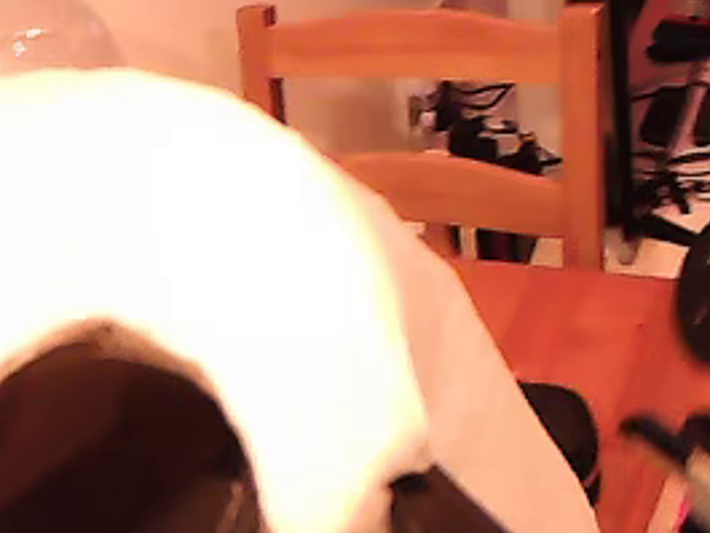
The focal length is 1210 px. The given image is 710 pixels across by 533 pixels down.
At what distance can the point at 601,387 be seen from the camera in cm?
82.1

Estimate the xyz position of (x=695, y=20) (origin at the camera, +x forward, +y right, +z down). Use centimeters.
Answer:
(188.5, 52.0, -37.9)

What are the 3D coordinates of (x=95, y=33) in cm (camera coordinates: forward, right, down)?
(77.1, -16.9, -15.1)

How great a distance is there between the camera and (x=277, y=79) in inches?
42.47

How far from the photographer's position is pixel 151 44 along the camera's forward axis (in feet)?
3.33

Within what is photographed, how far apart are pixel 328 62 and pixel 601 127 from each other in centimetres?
24.4

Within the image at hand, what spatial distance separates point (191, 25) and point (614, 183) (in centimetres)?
60.4

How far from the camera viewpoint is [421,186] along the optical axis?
107.5cm

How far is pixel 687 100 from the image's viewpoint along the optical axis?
5.680 feet

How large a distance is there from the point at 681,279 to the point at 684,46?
4.768ft

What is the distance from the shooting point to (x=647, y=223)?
1510 millimetres

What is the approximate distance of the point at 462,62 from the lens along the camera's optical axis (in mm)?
989

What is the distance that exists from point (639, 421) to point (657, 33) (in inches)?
56.94

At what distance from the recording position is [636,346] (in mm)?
854

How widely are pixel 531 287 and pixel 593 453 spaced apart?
232mm

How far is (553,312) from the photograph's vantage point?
90.3cm

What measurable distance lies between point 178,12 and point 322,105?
1.060 feet

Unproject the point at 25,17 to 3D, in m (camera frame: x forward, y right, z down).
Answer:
(0.736, -0.205, -0.155)

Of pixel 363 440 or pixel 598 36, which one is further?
pixel 598 36
